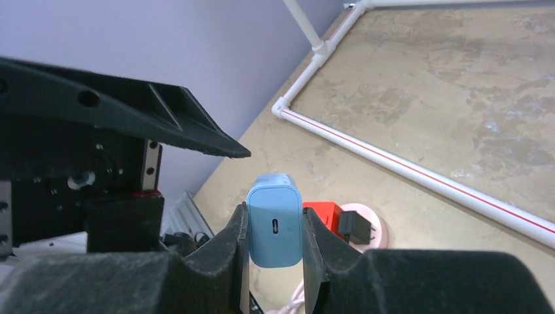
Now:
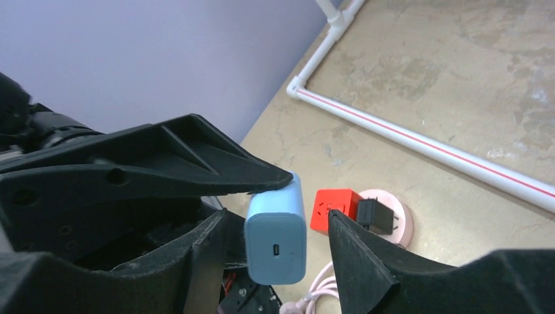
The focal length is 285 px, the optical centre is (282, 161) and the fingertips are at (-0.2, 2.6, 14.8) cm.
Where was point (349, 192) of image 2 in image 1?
[332, 205]
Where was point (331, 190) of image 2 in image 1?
[315, 202]
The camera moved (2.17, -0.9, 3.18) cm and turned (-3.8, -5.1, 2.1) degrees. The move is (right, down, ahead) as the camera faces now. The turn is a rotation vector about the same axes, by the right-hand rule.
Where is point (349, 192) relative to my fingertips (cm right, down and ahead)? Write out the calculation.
Same point in image 1: (332, 205)
Lens distortion: small
With the camera's turn undone = (332, 205) rotated by (3.8, 5.1, -2.1) degrees = (359, 184)
Parallax in x = 359 - 349 = 10 px
Pixels from centre = 359 - 282 = 77 px
Depth = (focal length × move right - pixels from centre × move ahead) / parallax = (285 × 2.17 - 77 × 3.18) / 10 = (618.45 - 244.86) / 10 = 373.59 / 10 = 37.4 cm
Right of the camera = (x - centre x) × depth / focal length = (349 - 282) × 37.4 / 285 = 8.8 cm
Down from the camera = (y - centre y) × depth / focal length = (192 - 161) × 37.4 / 285 = 4.1 cm
From the fingertips = (right, down, depth) - fingertips = (8.8, 4.1, 37.4) - (-0.2, 2.6, 14.8) = (9.0, 1.5, 22.6) cm
Between the fingers? no
